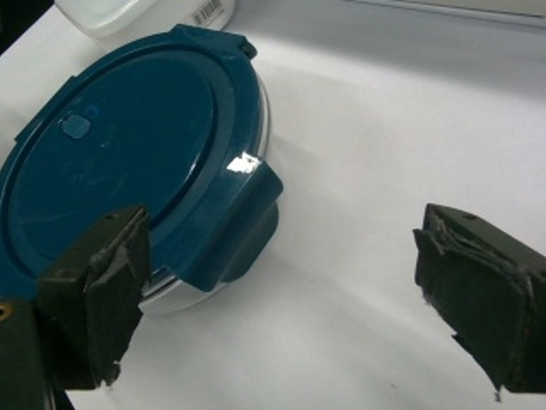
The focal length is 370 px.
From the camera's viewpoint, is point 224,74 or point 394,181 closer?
point 224,74

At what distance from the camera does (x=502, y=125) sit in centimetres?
18.1

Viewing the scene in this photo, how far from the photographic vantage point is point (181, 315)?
0.627 ft

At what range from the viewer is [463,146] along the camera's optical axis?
0.183 m

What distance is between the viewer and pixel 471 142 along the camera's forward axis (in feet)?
0.597

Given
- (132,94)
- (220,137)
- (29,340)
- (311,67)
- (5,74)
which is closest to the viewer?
(29,340)

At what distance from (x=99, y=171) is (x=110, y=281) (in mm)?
107

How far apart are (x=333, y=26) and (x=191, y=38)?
113mm

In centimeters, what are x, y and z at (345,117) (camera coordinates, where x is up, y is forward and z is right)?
(5.0, 21.4, 4.1)

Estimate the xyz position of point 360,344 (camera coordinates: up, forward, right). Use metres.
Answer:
(-0.058, 0.158, 0.037)

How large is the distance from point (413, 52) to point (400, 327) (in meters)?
0.156

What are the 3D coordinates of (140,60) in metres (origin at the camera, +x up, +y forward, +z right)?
(0.076, 0.190, -0.069)

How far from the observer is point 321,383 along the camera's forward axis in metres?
0.156

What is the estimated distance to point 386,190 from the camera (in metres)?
0.186

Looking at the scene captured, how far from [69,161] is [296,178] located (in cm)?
11.6

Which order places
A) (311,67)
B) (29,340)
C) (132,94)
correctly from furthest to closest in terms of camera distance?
1. (311,67)
2. (132,94)
3. (29,340)

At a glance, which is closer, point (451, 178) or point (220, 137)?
point (220, 137)

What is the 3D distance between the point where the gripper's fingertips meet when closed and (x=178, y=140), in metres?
0.065

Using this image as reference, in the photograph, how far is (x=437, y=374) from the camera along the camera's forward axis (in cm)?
14.4

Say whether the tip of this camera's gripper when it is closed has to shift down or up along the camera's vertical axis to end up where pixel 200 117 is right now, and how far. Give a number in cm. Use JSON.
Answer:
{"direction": "up", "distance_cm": 4.3}

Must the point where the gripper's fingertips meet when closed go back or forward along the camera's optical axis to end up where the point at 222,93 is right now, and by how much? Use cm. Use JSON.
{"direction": "forward", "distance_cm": 4.5}

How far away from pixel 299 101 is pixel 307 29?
64mm

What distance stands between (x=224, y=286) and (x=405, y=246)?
0.089 m

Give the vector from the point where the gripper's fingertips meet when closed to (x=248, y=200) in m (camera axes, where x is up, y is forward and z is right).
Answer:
(0.008, 0.020, -0.011)

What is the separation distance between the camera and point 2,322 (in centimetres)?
5.8

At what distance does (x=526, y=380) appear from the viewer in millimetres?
69
